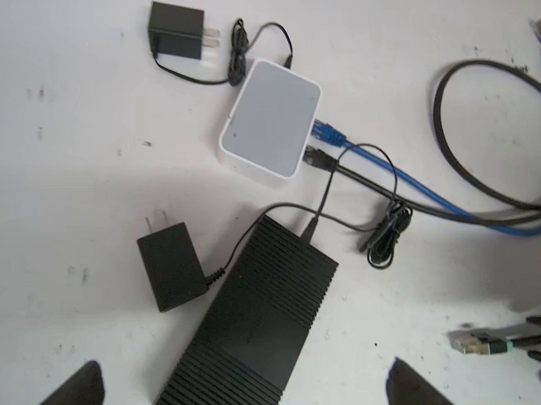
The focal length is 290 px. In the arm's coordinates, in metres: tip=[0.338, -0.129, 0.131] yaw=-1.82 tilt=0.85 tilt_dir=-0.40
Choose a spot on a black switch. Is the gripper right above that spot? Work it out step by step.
Black switch: at (278, 277)
Going straight down, the gripper lands at: (214, 353)
Error right in the image ≈ 0.044 m
Error up in the image ≈ 0.045 m
Image right, in the arm's axes = (cos(yaw), sin(yaw)) = (cos(-1.82), sin(-1.82)) = (-0.247, -0.969)
Image up, in the arm's axes = (-sin(yaw), cos(yaw)) = (0.969, -0.247)
Move = error right · image right + error up · image up = 0.044 · (-0.247, -0.969) + 0.045 · (0.969, -0.247) = (0.033, -0.054) m
Goal = tip + move = (0.338, -0.129) + (0.033, -0.054) = (0.371, -0.183) m
Length of the move = √(0.033² + (-0.054)²) = 0.063 m
Lined up (within 0.02 m)? 0.063 ≥ 0.02, so no
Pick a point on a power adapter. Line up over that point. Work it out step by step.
Power adapter: at (173, 265)
Going straight down, the gripper lands at: (214, 353)
Error right in the image ≈ -0.029 m
Error up in the image ≈ 0.053 m
Image right, in the arm's axes = (cos(yaw), sin(yaw)) = (cos(-1.82), sin(-1.82)) = (-0.247, -0.969)
Image up, in the arm's axes = (-sin(yaw), cos(yaw)) = (0.969, -0.247)
Move = error right · image right + error up · image up = -0.029 · (-0.247, -0.969) + 0.053 · (0.969, -0.247) = (0.059, 0.015) m
Goal = tip + move = (0.338, -0.129) + (0.059, 0.015) = (0.397, -0.114) m
Length of the move = √(0.059² + 0.015²) = 0.061 m
Lined up before the move (within 0.02 m)? 0.061 ≥ 0.02, so no
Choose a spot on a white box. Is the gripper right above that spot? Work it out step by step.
White box: at (269, 117)
Going straight down, the gripper lands at: (214, 353)
Error right in the image ≈ 0.043 m
Error up in the image ≈ 0.174 m
Image right, in the arm's axes = (cos(yaw), sin(yaw)) = (cos(-1.82), sin(-1.82)) = (-0.247, -0.969)
Image up, in the arm's axes = (-sin(yaw), cos(yaw)) = (0.969, -0.247)
Move = error right · image right + error up · image up = 0.043 · (-0.247, -0.969) + 0.174 · (0.969, -0.247) = (0.158, -0.085) m
Goal = tip + move = (0.338, -0.129) + (0.158, -0.085) = (0.496, -0.214) m
Length of the move = √(0.158² + (-0.085)²) = 0.179 m
Lined up (within 0.02 m)? 0.179 ≥ 0.02, so no
